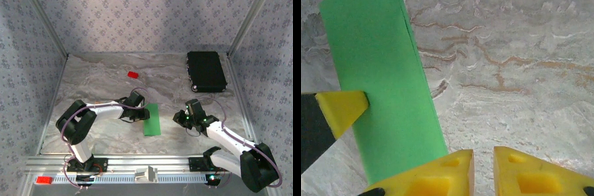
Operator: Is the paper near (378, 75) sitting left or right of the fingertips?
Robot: Left.
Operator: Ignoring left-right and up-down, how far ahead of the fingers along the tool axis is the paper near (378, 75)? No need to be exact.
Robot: 123 millimetres.
